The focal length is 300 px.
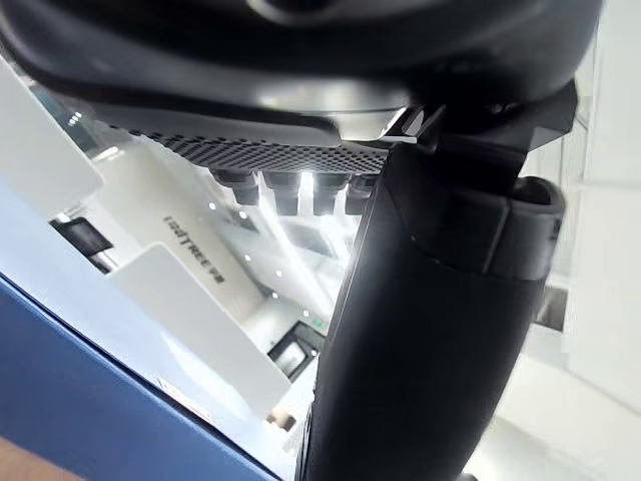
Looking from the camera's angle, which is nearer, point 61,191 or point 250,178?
point 250,178

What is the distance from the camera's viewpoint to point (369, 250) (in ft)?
0.17

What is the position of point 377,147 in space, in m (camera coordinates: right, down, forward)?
(0.012, -0.029, 0.081)

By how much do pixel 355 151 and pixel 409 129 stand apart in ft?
0.08

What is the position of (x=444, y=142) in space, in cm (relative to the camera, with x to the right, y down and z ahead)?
(1.8, -1.8, 4.7)

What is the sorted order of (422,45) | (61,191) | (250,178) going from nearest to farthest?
(422,45) → (250,178) → (61,191)

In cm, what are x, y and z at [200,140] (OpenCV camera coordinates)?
(-3.1, -2.7, 6.9)

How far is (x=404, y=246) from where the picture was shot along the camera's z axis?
0.151 ft

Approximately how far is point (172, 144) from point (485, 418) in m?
0.09

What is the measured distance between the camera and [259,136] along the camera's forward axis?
67 mm

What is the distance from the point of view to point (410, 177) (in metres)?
0.05

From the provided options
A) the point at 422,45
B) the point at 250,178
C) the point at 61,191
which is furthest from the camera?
the point at 61,191

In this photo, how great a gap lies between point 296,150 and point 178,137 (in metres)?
0.03

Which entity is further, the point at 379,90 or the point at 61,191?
the point at 61,191

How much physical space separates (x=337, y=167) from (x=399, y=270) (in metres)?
0.06

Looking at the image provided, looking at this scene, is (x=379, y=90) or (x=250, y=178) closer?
(x=379, y=90)

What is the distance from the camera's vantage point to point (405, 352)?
0.05 metres

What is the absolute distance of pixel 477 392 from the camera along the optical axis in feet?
0.16

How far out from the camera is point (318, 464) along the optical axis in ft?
0.22

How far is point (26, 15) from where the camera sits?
1.38 inches

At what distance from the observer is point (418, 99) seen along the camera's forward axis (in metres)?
0.05

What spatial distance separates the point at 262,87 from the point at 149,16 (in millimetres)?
16

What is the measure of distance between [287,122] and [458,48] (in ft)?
0.10
